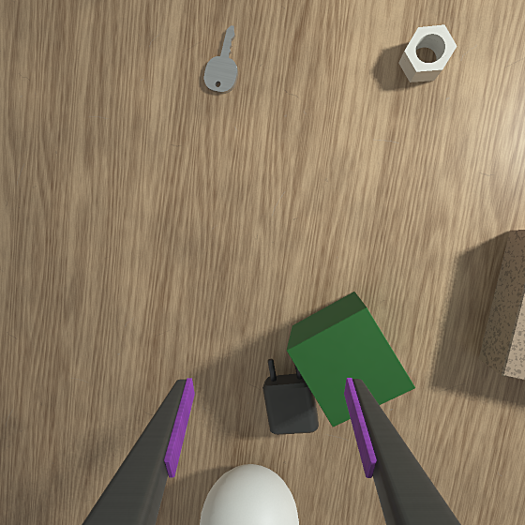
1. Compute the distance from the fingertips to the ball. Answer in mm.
115 mm
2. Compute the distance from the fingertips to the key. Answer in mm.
210 mm
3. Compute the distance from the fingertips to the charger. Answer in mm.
94 mm
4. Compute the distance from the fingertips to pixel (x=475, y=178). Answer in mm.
186 mm
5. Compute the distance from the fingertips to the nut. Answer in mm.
224 mm
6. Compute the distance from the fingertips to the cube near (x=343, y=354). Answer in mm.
59 mm
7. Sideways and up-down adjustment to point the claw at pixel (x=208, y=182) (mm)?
left: 44 mm, up: 52 mm
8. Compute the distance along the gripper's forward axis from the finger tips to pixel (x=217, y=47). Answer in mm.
175 mm
